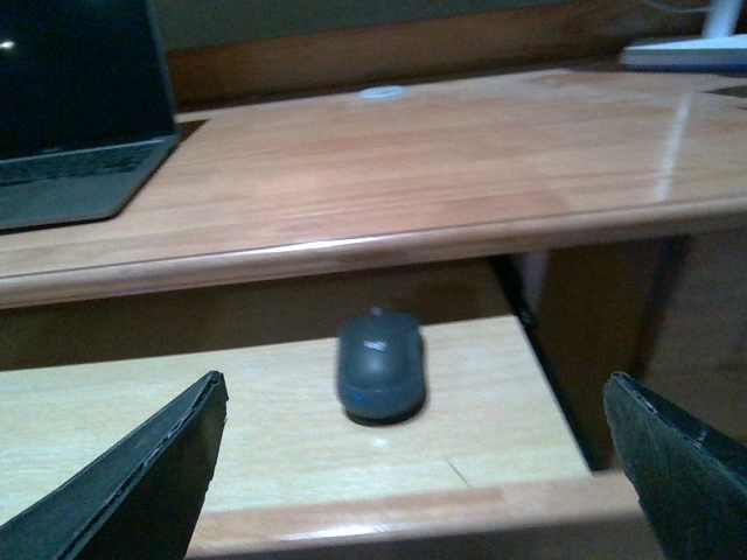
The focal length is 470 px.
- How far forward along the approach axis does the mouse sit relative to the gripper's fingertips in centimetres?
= 13.7
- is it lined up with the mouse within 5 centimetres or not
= nope
